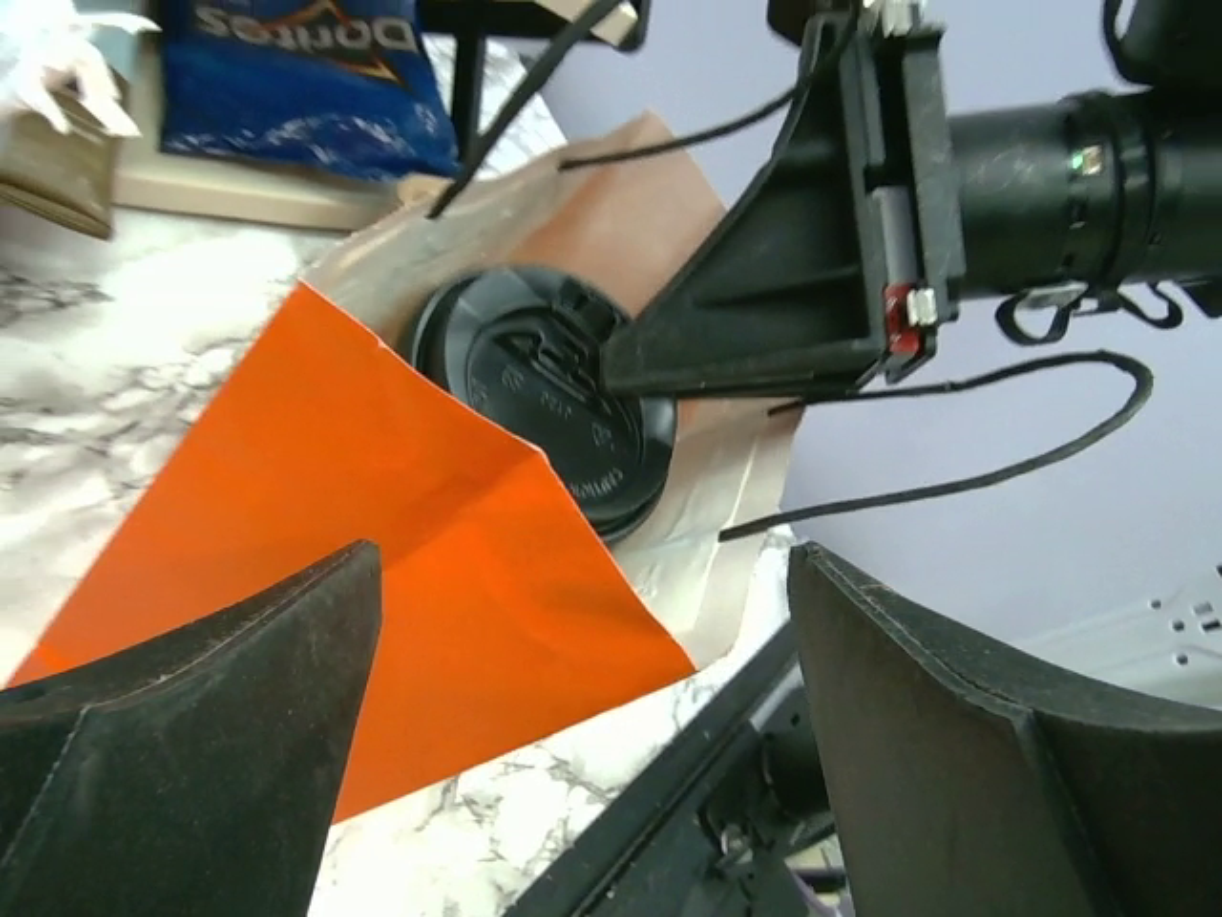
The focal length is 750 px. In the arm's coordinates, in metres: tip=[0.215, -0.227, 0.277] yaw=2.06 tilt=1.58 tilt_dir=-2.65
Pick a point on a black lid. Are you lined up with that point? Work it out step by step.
Black lid: pixel (506, 339)
Going straight down, the gripper lands at: (521, 600)
Gap right in the picture ≈ -0.012 m
Gap up in the picture ≈ 0.078 m
Picture right, in the arm's axes = (cos(yaw), sin(yaw)) = (cos(2.06), sin(2.06)) = (-0.470, 0.883)
Picture up, in the arm's axes = (-sin(yaw), cos(yaw)) = (-0.883, -0.470)
Move = gap right × picture right + gap up × picture up = -0.012 × (-0.470, 0.883) + 0.078 × (-0.883, -0.470) = (-0.063, -0.047) m
New position = tip + move = (0.215, -0.227) + (-0.063, -0.047) = (0.152, -0.274) m
Length of the move = √((-0.063)² + (-0.047)²) = 0.079 m
Lined up (within 0.02 m)? 0.079 ≥ 0.02, so no
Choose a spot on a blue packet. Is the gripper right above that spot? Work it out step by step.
Blue packet: pixel (319, 85)
Going straight down, the gripper lands at: (521, 600)
Gap right in the picture ≈ -0.082 m
Gap up in the picture ≈ 0.399 m
Picture right, in the arm's axes = (cos(yaw), sin(yaw)) = (cos(2.06), sin(2.06)) = (-0.470, 0.883)
Picture up, in the arm's axes = (-sin(yaw), cos(yaw)) = (-0.883, -0.470)
Move = gap right × picture right + gap up × picture up = -0.082 × (-0.470, 0.883) + 0.399 × (-0.883, -0.470) = (-0.314, -0.260) m
New position = tip + move = (0.215, -0.227) + (-0.314, -0.260) = (-0.099, -0.487) m
Length of the move = √((-0.314)² + (-0.260)²) = 0.408 m
Lined up (within 0.02 m)? 0.408 ≥ 0.02, so no
